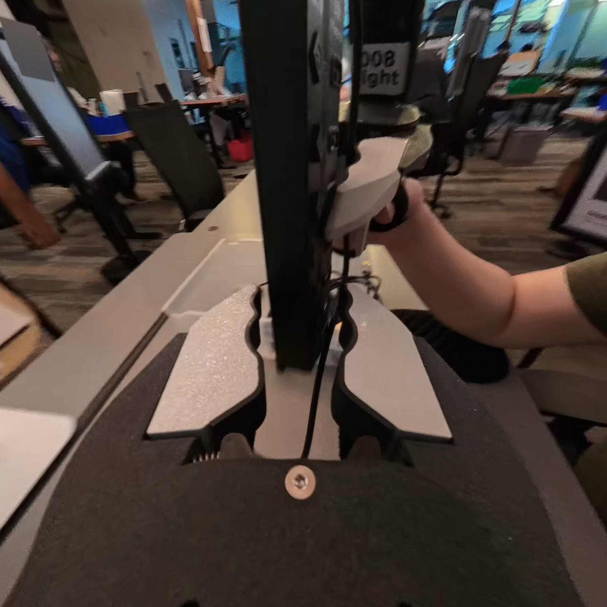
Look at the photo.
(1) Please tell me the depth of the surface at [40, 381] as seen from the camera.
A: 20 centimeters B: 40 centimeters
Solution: B
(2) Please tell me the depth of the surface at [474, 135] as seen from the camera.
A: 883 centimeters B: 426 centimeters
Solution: B
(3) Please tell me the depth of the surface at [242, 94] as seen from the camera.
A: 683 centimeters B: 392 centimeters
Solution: B
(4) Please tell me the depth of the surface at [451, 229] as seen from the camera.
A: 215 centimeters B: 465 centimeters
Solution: A
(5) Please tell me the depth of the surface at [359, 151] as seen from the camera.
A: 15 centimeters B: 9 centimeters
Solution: A
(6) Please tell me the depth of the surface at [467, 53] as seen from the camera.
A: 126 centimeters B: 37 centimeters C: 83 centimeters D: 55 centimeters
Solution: A
